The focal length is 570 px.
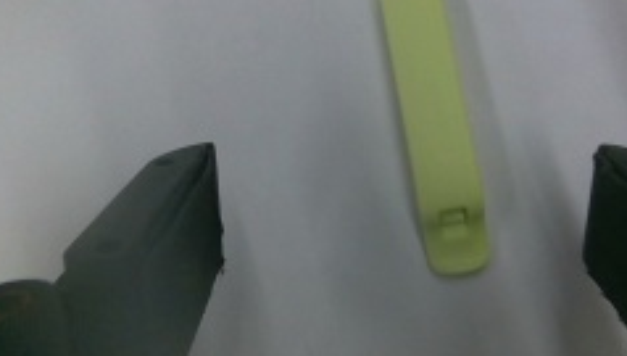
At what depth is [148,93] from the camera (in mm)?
142

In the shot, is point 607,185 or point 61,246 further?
point 61,246

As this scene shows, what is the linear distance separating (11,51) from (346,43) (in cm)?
8.7

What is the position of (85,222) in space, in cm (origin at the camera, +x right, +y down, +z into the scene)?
(-5.5, 1.1, 14.3)

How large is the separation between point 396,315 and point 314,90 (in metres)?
0.054

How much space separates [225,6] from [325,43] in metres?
0.027

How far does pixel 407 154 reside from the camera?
12.9 cm

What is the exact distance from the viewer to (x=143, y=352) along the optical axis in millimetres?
72

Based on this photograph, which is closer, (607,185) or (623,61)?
(607,185)

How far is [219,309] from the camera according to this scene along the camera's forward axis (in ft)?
0.442

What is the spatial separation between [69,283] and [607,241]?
0.253ft

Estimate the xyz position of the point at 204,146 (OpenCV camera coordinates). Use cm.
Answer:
(-1.9, -0.6, 10.0)

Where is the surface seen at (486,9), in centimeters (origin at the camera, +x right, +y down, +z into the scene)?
(4.0, -3.9, 12.8)

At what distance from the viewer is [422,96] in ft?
0.389

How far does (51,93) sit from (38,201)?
0.027 m

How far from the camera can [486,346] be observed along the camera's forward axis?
0.122 m

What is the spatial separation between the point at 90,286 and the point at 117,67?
0.090 metres

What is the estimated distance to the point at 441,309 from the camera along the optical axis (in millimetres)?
125

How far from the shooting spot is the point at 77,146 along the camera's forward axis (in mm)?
145

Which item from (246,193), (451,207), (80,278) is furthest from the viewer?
(246,193)

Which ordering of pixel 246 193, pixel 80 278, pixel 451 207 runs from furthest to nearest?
pixel 246 193, pixel 451 207, pixel 80 278

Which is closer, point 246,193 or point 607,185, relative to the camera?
point 607,185

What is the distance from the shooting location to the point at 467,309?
4.86 inches
